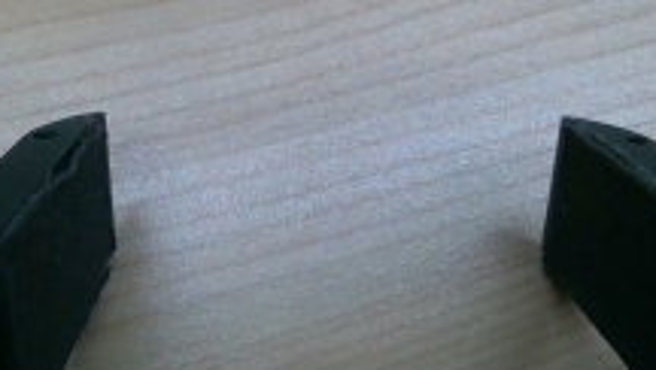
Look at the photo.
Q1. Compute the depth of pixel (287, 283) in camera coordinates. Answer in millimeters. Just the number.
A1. 108

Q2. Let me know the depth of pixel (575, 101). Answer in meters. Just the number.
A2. 0.125

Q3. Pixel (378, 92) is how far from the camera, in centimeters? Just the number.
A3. 12.3

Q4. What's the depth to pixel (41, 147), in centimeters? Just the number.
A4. 7.9

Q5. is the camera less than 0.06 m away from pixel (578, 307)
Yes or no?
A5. No

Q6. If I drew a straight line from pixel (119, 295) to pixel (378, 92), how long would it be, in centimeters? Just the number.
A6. 5.8

